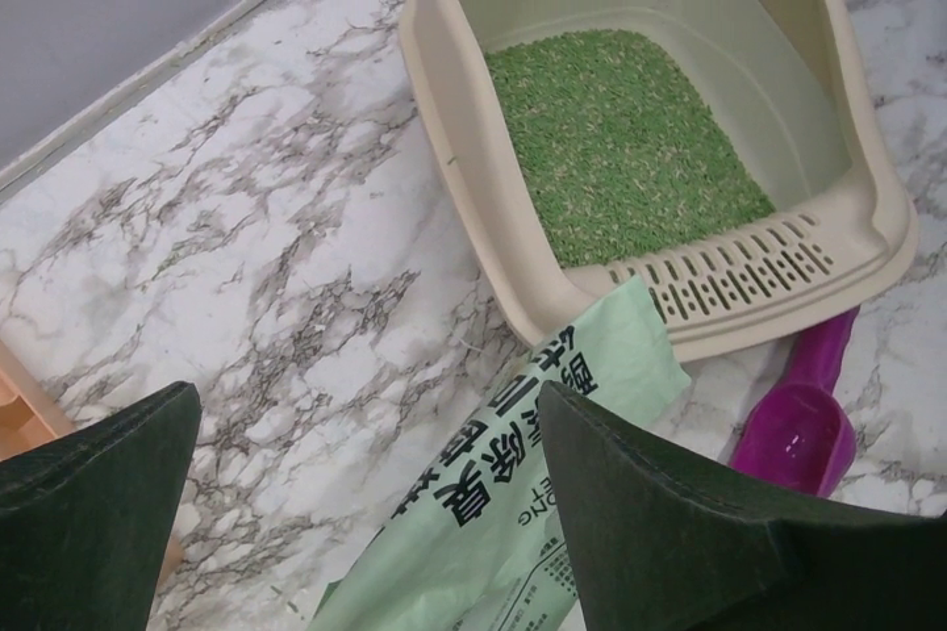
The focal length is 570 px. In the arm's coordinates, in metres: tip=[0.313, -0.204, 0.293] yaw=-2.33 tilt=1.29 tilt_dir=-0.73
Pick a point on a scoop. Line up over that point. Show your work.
Scoop: pixel (793, 452)
Where the gripper would land: (411, 506)
Error right in the picture: about 0.255 m
Error up in the picture: about 0.027 m
Picture right, in the arm's axes = (cos(yaw), sin(yaw)) = (cos(-2.33), sin(-2.33)) = (-0.688, -0.725)
Picture up, in the arm's axes = (-sin(yaw), cos(yaw)) = (0.725, -0.688)
Move = error right * picture right + error up * picture up = 0.255 * (-0.688, -0.725) + 0.027 * (0.725, -0.688) = (-0.156, -0.203) m
Goal = tip + move = (0.313, -0.204) + (-0.156, -0.203) = (0.157, -0.407) m
Length of the move = sqrt((-0.156)^2 + (-0.203)^2) = 0.256 m
Lined up already (within 0.02 m)? 0.256 >= 0.02, so no
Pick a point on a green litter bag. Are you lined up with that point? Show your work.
Green litter bag: pixel (461, 568)
Where the gripper would land: (411, 506)
Error right in the picture: about 0.027 m
Error up in the picture: about -0.042 m
Picture right, in the arm's axes = (cos(yaw), sin(yaw)) = (cos(-2.33), sin(-2.33)) = (-0.688, -0.725)
Picture up, in the arm's axes = (-sin(yaw), cos(yaw)) = (0.725, -0.688)
Move = error right * picture right + error up * picture up = 0.027 * (-0.688, -0.725) + (-0.042) * (0.725, -0.688) = (-0.049, 0.009) m
Goal = tip + move = (0.313, -0.204) + (-0.049, 0.009) = (0.264, -0.195) m
Length of the move = sqrt((-0.049)^2 + 0.009^2) = 0.050 m
Lined up (within 0.02 m)? 0.050 >= 0.02, so no
